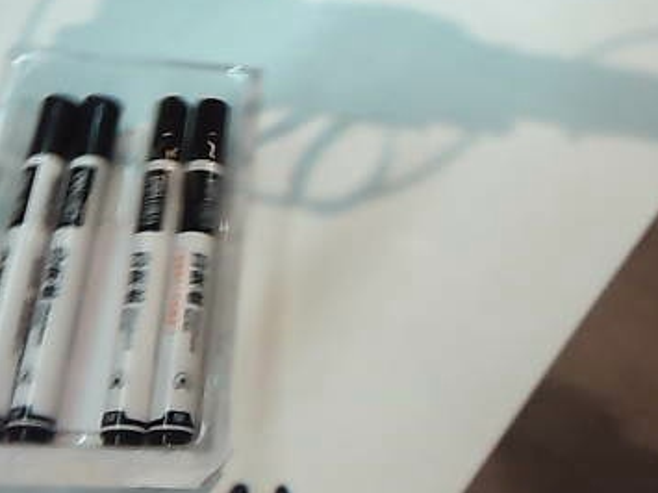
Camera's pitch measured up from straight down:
30 degrees
